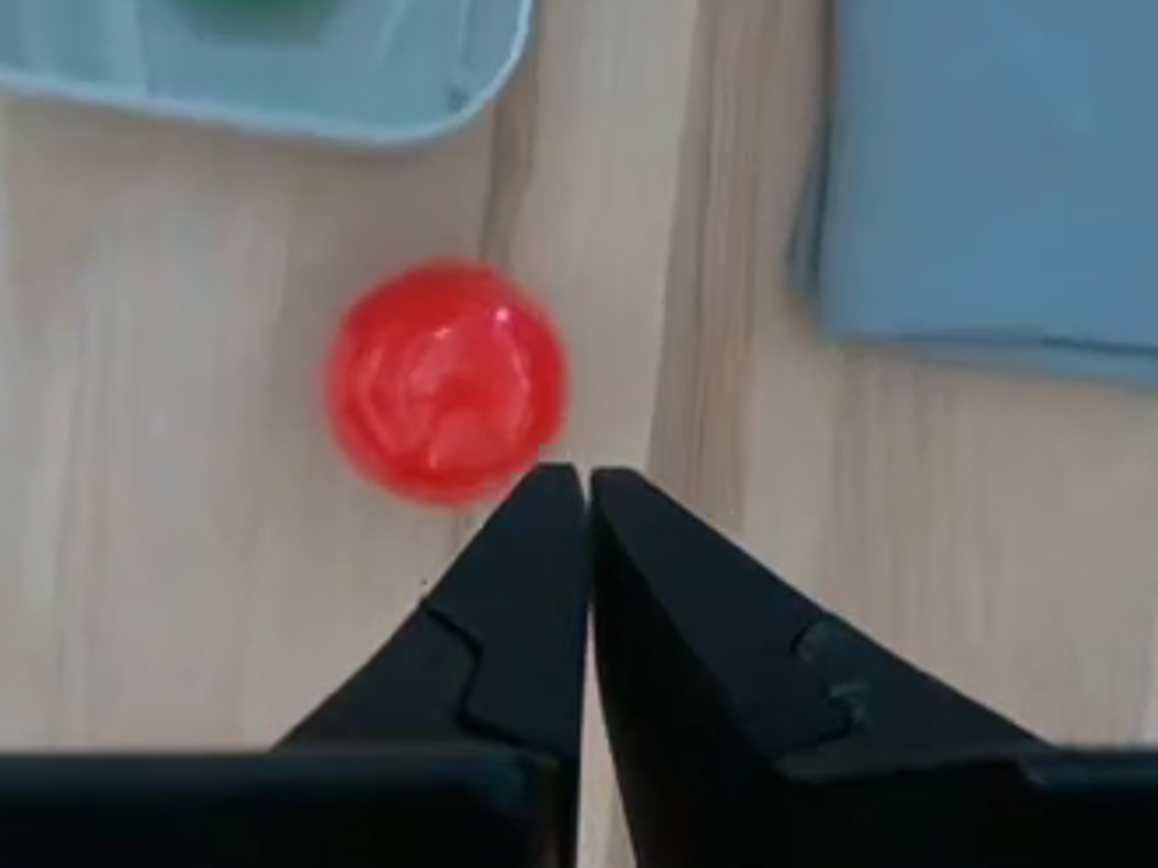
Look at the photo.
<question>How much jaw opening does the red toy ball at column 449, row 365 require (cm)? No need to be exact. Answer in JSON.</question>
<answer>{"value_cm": 5}</answer>
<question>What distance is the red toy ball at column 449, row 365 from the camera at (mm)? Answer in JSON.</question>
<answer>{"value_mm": 239}</answer>
